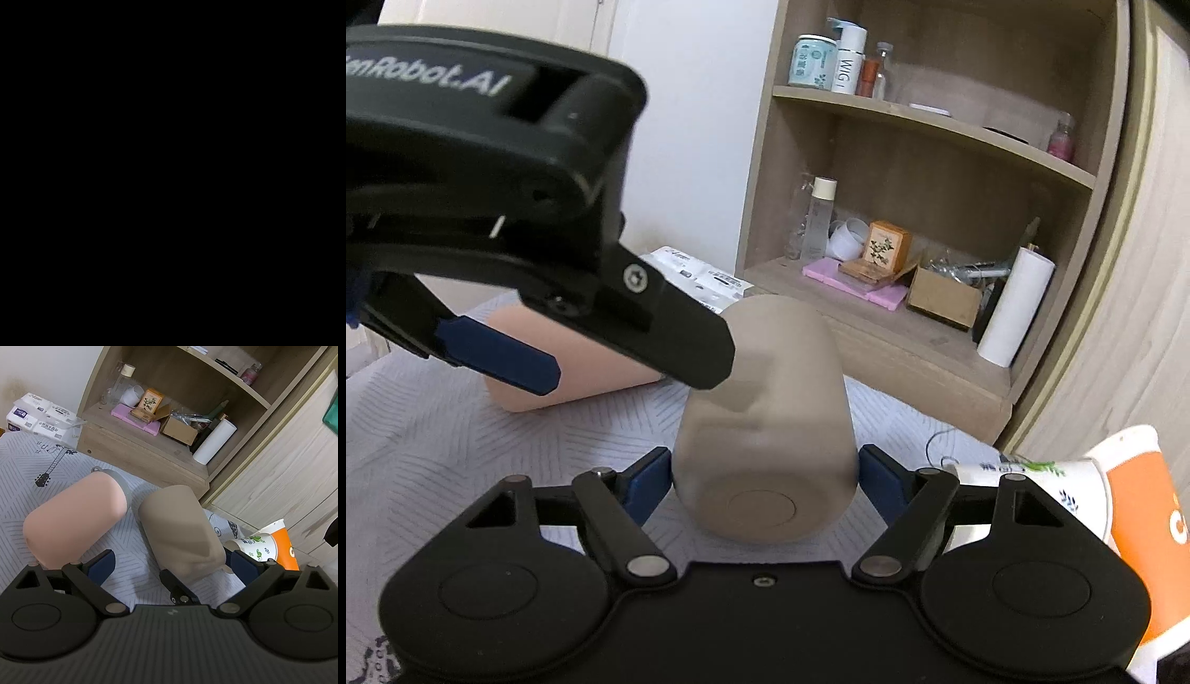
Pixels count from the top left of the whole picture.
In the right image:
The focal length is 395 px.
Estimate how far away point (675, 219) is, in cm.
114.1
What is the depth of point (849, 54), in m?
0.437
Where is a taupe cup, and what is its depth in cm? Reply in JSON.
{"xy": [768, 421], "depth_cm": 11.7}
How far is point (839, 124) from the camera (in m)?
0.675
